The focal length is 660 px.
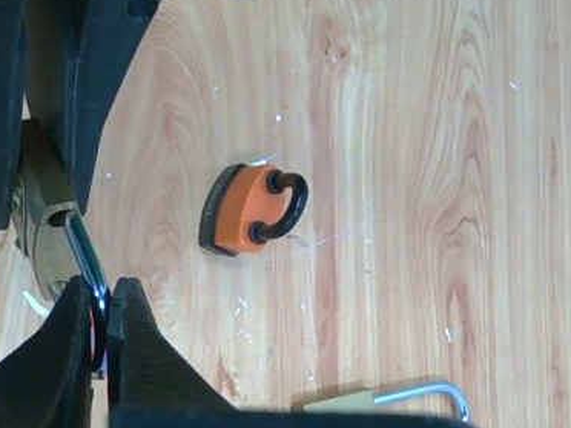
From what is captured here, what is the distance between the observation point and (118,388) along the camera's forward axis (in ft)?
0.265

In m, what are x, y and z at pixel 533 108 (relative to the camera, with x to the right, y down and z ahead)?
(0.155, -0.068, 0.469)

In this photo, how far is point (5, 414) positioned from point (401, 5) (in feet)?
1.277

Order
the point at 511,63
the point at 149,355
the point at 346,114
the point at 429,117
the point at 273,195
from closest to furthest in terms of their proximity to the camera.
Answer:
the point at 149,355 → the point at 273,195 → the point at 346,114 → the point at 429,117 → the point at 511,63

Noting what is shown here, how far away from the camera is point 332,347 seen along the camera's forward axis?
38.3 cm

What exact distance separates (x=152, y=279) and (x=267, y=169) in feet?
0.261

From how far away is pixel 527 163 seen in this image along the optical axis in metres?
0.465

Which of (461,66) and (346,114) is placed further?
(461,66)

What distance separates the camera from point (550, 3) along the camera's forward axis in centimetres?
48.0

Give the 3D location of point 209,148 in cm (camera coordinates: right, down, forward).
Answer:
(-4.0, -3.5, 34.6)

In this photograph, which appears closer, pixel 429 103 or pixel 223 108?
pixel 223 108

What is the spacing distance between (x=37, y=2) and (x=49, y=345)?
72mm

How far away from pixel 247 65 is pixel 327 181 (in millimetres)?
79

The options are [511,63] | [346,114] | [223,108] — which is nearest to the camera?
[223,108]

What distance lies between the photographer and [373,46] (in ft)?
1.325

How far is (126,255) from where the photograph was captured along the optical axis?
0.320 meters

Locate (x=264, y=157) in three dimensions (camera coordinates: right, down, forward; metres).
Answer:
(-0.013, -0.031, 0.364)

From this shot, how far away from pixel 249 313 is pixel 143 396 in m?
0.279

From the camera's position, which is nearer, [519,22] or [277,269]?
[277,269]

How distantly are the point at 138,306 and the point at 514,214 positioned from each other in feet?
1.245

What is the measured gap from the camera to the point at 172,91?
0.336 metres

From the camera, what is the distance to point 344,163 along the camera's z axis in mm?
390

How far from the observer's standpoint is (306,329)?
374mm
